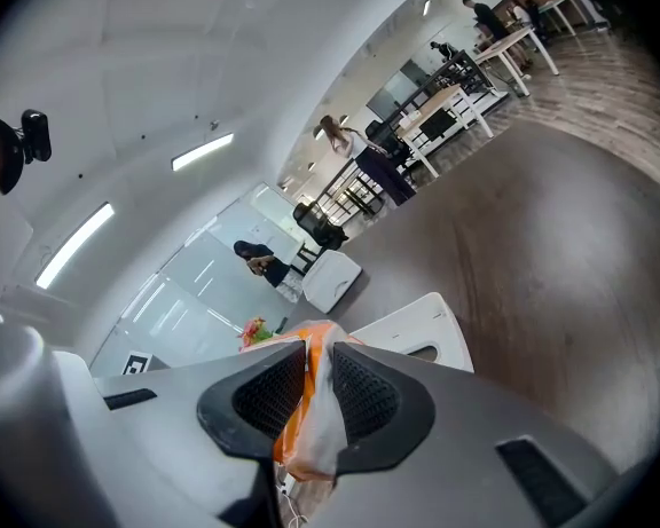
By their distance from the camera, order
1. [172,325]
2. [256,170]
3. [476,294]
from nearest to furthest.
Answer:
[476,294], [172,325], [256,170]

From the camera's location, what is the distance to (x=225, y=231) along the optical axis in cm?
281.4

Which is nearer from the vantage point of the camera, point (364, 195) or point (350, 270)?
point (350, 270)

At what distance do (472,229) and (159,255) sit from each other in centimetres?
347.3

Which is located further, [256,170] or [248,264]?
[256,170]

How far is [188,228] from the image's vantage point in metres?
2.434

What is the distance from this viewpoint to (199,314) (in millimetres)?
2192

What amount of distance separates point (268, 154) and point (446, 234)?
4226 millimetres

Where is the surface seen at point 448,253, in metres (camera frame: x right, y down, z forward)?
(0.244, -0.019, 0.320)

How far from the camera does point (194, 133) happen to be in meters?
1.990

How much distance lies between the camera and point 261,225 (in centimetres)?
327.7

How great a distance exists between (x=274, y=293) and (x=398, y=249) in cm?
279.5

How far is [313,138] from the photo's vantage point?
4.048 meters

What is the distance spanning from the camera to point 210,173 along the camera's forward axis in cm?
269.9

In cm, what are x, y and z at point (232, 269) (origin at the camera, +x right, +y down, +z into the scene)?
(-166.2, 10.8, 268.4)

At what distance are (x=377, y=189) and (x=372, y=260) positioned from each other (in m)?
3.289

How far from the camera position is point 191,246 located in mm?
2414
